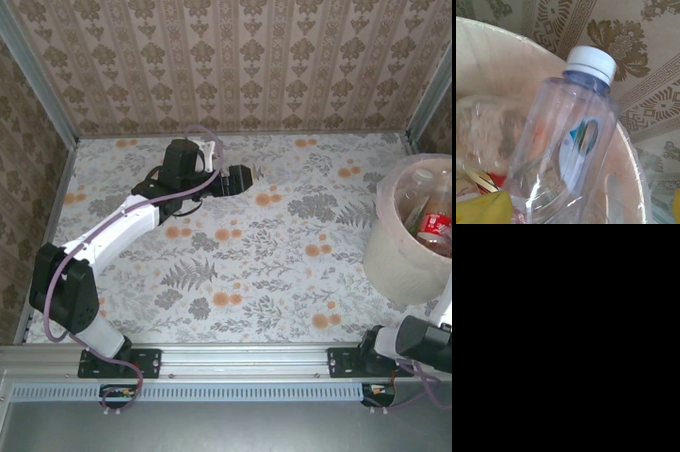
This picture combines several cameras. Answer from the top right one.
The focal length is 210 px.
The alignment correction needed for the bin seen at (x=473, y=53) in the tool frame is 96 millimeters to the left and 51 millimeters up.
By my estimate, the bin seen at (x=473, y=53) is 167 millimeters from the camera.
